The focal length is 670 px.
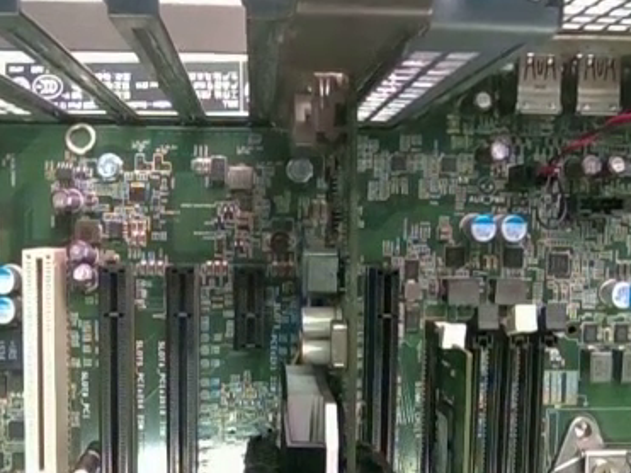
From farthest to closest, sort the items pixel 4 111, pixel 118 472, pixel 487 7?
pixel 118 472 → pixel 4 111 → pixel 487 7

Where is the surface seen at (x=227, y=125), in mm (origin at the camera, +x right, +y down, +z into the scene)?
(-27, -34, 206)

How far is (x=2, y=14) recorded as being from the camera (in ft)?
0.319

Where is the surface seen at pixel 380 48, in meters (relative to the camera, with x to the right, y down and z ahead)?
(0.011, -0.032, 0.117)

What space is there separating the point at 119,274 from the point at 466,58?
4.94 inches

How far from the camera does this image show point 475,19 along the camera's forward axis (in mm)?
102

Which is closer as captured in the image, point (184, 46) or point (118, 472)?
point (184, 46)

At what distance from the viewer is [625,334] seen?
0.716 feet

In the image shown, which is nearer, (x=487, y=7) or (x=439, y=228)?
(x=487, y=7)

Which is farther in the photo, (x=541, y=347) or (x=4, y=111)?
(x=541, y=347)

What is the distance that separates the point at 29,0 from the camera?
0.097 meters

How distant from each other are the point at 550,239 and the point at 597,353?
0.039m

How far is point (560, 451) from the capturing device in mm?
218

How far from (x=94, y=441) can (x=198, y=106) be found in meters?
0.108

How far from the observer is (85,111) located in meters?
0.188

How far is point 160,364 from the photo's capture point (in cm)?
20.6

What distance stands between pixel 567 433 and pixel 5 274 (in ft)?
0.600

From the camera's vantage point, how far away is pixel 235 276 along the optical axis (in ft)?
0.674

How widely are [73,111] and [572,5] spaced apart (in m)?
0.132

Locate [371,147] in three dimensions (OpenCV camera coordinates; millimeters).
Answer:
(17, -28, 211)

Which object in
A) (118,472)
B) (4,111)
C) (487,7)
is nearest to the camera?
(487,7)

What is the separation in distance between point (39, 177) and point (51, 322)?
0.045m

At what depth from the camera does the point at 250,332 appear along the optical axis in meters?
0.206
